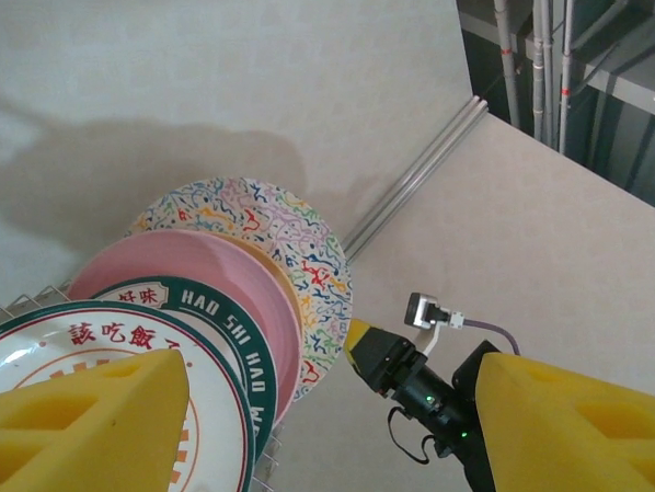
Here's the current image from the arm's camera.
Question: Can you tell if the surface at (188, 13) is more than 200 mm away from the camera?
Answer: yes

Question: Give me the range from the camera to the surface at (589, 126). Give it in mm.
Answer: around 3504 mm

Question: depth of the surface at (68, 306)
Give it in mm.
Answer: around 240 mm

